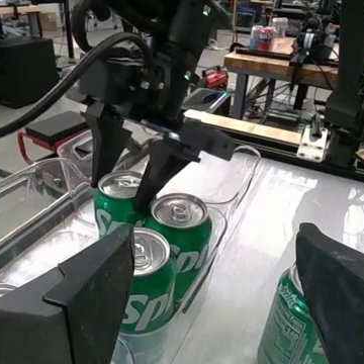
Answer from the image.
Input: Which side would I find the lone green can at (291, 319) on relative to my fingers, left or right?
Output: Right
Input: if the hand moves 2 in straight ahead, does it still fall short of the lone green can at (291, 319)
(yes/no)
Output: Yes
